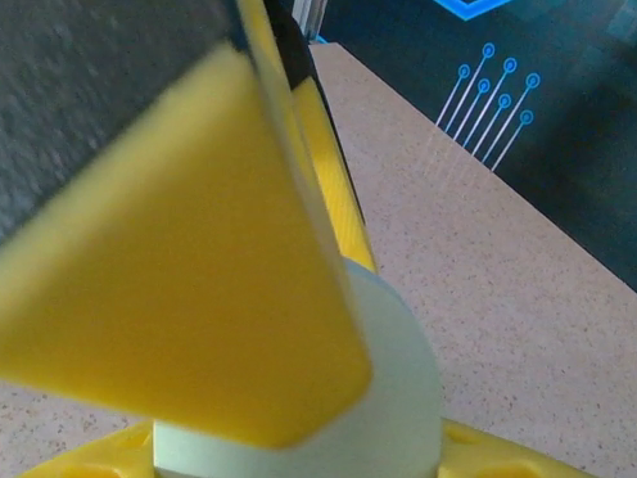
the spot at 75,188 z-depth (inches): 1.5
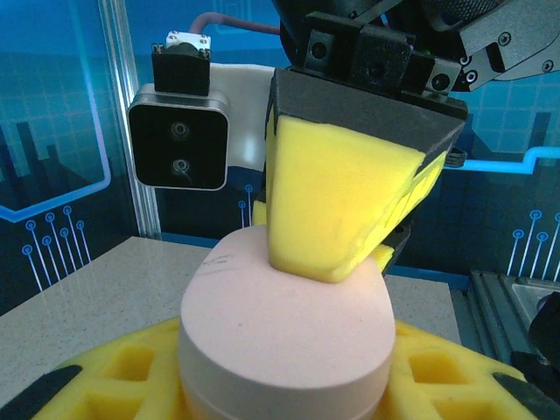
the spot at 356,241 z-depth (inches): 2.7
